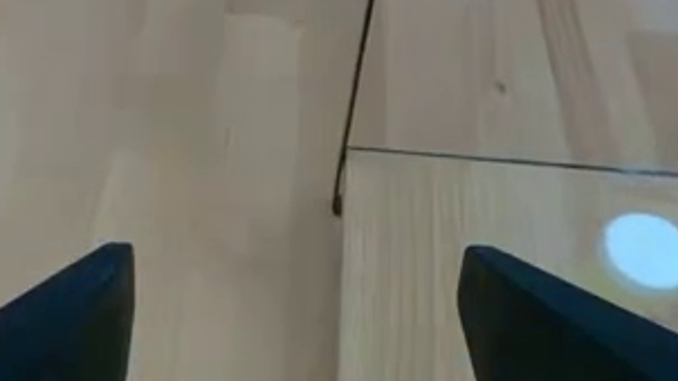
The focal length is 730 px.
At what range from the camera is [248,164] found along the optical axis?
14.68 inches

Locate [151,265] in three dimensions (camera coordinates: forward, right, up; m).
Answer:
(0.335, -0.089, -0.035)

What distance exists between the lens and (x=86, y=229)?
0.340 m

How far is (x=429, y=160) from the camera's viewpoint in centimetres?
32.9

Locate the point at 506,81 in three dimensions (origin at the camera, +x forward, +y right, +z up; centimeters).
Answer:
(42.5, 9.2, 6.2)

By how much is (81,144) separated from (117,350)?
29.8 centimetres

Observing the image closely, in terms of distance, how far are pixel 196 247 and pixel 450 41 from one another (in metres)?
0.200

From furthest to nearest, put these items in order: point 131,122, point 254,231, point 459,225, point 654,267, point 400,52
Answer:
1. point 400,52
2. point 131,122
3. point 254,231
4. point 459,225
5. point 654,267

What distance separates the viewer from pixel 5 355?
0.220 ft

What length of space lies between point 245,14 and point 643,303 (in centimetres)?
28.1

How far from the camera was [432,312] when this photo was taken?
28.9 cm

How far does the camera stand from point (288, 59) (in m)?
0.417

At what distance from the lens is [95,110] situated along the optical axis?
0.380 m

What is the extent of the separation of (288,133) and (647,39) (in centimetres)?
22.8

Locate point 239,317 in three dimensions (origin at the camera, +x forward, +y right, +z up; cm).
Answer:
(32.7, -4.6, -5.7)

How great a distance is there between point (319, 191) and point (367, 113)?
0.191ft

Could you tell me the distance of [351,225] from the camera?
12.08 inches

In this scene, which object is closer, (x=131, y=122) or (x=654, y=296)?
(x=654, y=296)

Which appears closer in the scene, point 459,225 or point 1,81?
point 459,225

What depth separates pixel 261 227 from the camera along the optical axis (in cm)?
35.4

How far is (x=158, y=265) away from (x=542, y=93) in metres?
0.233

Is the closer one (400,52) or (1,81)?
(1,81)

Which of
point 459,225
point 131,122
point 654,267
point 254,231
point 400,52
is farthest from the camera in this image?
point 400,52
